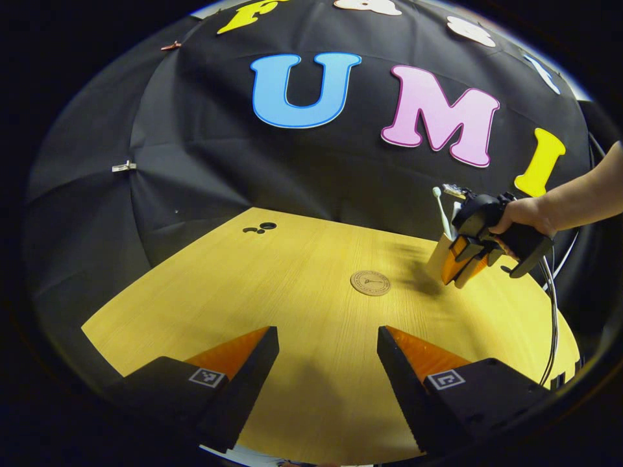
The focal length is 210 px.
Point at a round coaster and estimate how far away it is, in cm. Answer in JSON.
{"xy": [370, 281], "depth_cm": 44.0}
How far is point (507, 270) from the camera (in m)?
0.532
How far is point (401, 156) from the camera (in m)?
0.549
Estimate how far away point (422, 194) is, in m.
0.612
